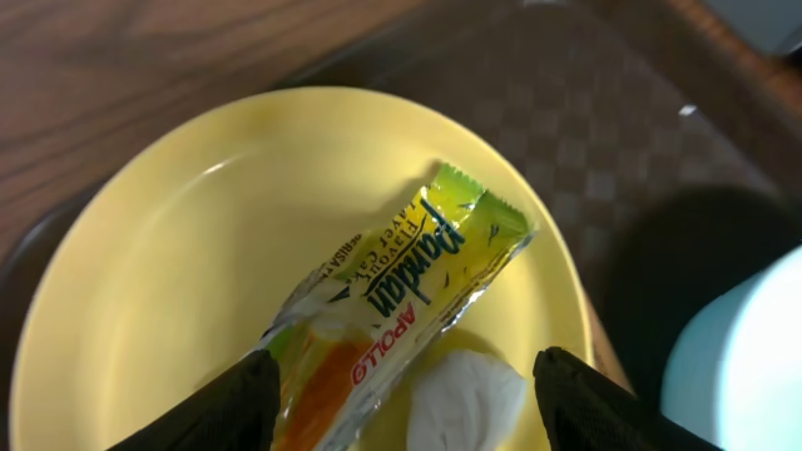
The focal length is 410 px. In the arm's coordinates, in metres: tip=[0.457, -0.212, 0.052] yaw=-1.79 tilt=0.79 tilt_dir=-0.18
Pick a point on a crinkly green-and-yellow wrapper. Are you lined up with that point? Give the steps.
Crinkly green-and-yellow wrapper: at (402, 277)
Spot straight below the gripper: (404, 369)
Error right in the image: about -0.001 m
Error up in the image: about 0.029 m
Image right, in the arm's axes = (cos(yaw), sin(yaw)) = (cos(-1.79), sin(-1.79)) = (-0.217, -0.976)
Image up, in the arm's axes = (-sin(yaw), cos(yaw)) = (0.976, -0.217)
Move = error right * image right + error up * image up = -0.001 * (-0.217, -0.976) + 0.029 * (0.976, -0.217) = (0.029, -0.005) m
New position = tip + move = (0.457, -0.212) + (0.029, -0.005) = (0.486, -0.217) m
Length of the move = sqrt(0.029^2 + (-0.005)^2) = 0.029 m
Lined up (within 0.02 m)? 0.029 >= 0.02, so no
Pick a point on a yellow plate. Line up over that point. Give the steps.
Yellow plate: at (234, 204)
Spot straight below the gripper: (404, 369)
Error right in the image: about -0.069 m
Error up in the image: about 0.061 m
Image right, in the arm's axes = (cos(yaw), sin(yaw)) = (cos(-1.79), sin(-1.79)) = (-0.217, -0.976)
Image up, in the arm's axes = (-sin(yaw), cos(yaw)) = (0.976, -0.217)
Move = error right * image right + error up * image up = -0.069 * (-0.217, -0.976) + 0.061 * (0.976, -0.217) = (0.075, 0.054) m
New position = tip + move = (0.457, -0.212) + (0.075, 0.054) = (0.532, -0.158) m
Length of the move = sqrt(0.075^2 + 0.054^2) = 0.092 m
Lined up before the move (within 0.02 m)? 0.092 >= 0.02, so no
